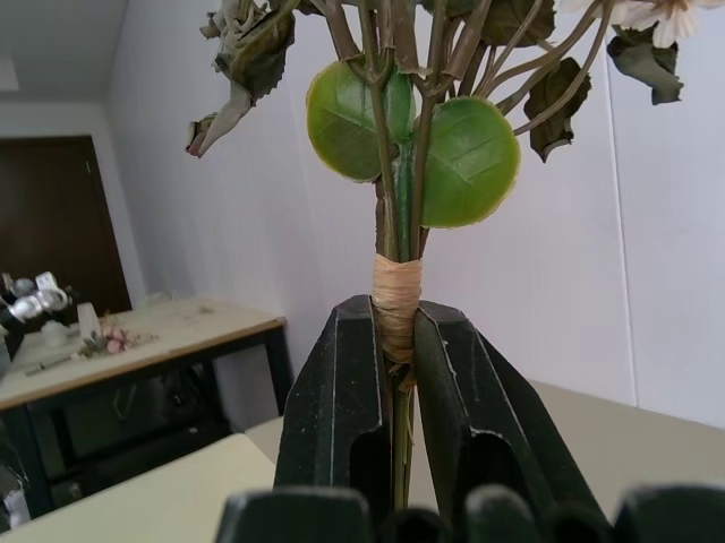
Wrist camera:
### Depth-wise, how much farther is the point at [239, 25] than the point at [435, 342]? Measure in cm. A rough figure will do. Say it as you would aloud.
three centimetres

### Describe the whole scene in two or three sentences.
A black two-fingered gripper holds a bunch of stems with leaves and a pale flower, bound with a straw-coloured wrap. Behind it are white wall panels and a light-topped table with dark legs, with some pinkish flowers lying on it. A dark door is visible at the far left.

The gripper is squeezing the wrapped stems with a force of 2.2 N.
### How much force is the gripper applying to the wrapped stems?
The gripper is applying a force of 2.2 N.

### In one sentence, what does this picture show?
It shows a black gripper holding a bundle of leafy flower stems upright in a room with pale walls.

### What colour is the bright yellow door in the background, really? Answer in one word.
Brown

